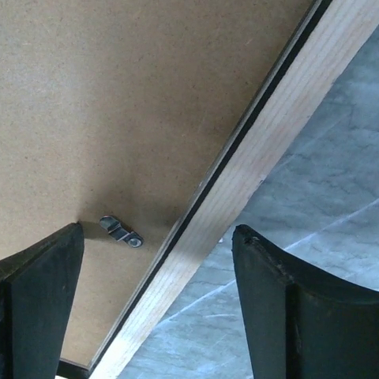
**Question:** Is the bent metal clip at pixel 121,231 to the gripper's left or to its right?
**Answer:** left

